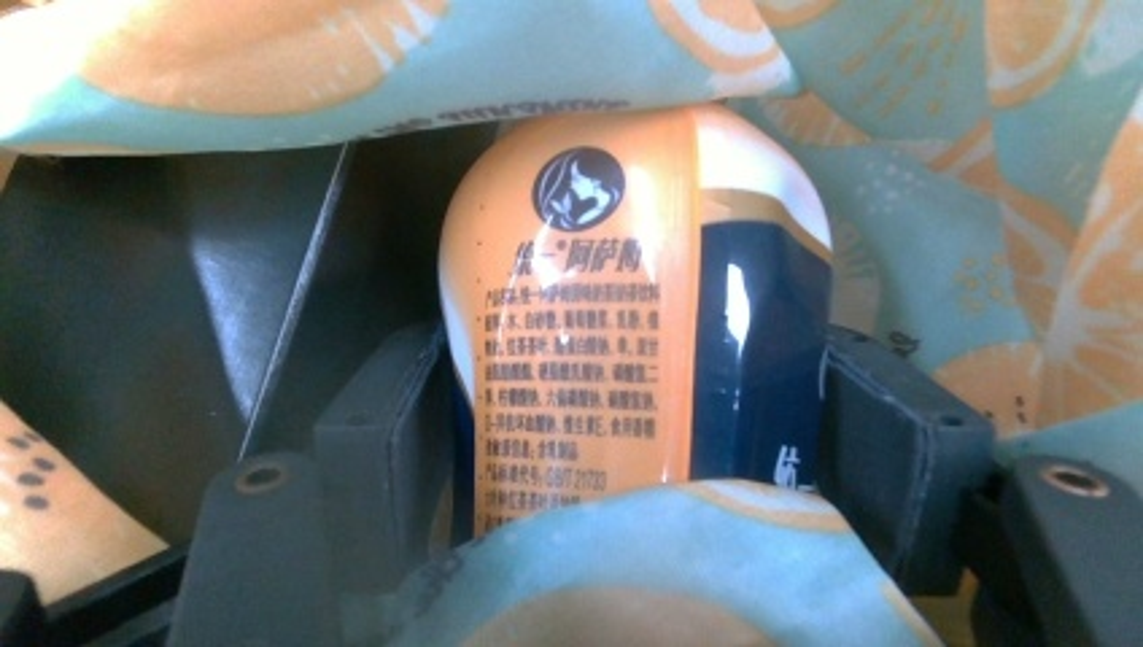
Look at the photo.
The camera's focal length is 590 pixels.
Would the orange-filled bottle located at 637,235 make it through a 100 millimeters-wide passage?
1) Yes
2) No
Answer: 1
